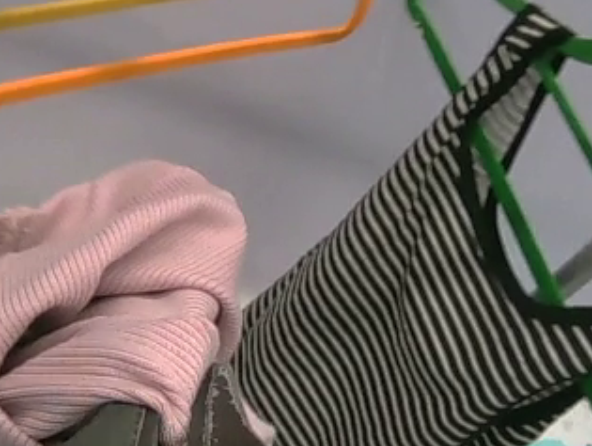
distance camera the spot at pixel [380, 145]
71.0 cm.
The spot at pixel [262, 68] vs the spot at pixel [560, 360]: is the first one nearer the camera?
No.
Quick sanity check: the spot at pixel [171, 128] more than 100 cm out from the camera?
No.
